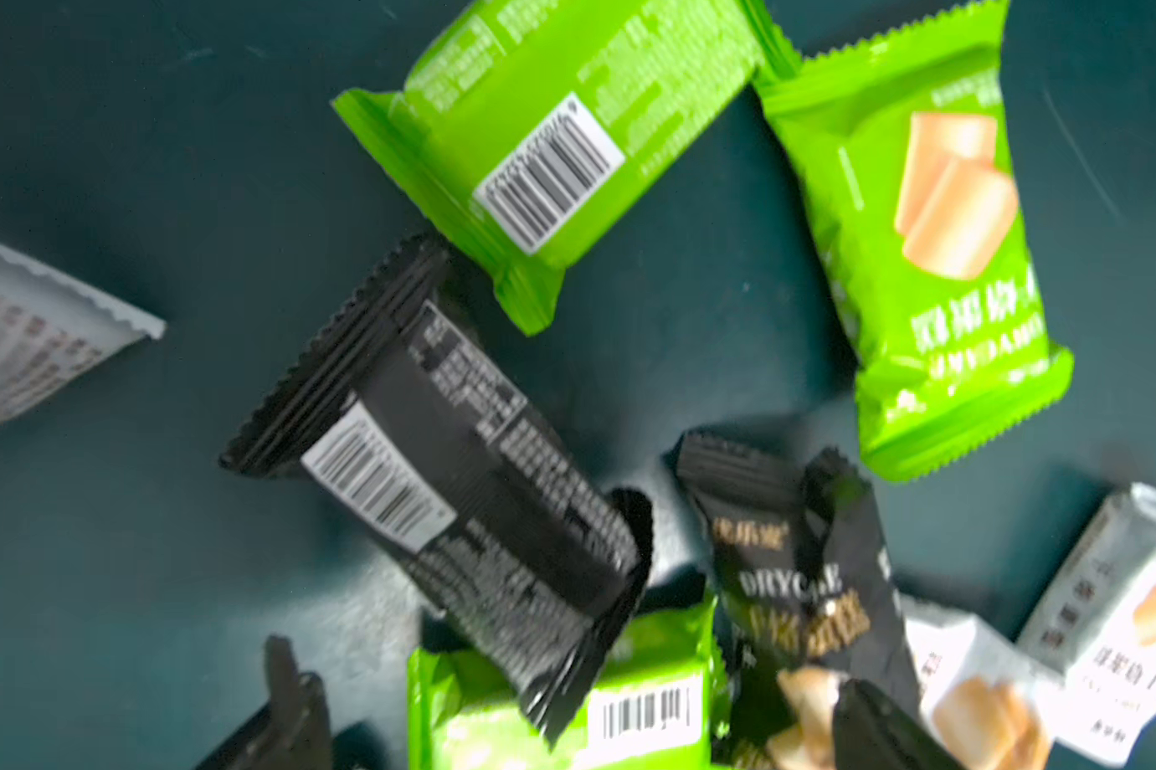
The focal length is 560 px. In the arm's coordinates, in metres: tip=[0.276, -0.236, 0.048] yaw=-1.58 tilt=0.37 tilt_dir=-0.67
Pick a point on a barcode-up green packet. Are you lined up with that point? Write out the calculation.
Barcode-up green packet: pixel (573, 740)
Where the gripper would land: (570, 665)
Gap right in the picture ≈ 0.002 m
Gap up in the picture ≈ -0.023 m
Picture right, in the arm's axes = (cos(yaw), sin(yaw)) = (cos(-1.58), sin(-1.58)) = (-0.009, -1.000)
Picture up, in the arm's axes = (-sin(yaw), cos(yaw)) = (1.000, -0.009)
Move = gap right · picture right + gap up · picture up = 0.002 · (-0.009, -1.000) + (-0.023) · (1.000, -0.009) = (-0.023, -0.002) m
Target = tip + move = (0.276, -0.236) + (-0.023, -0.002) = (0.253, -0.238) m
Length of the move = √((-0.023)² + (-0.002)²) = 0.023 m
Lined up (within 0.02 m)? 0.023 ≥ 0.02, so no
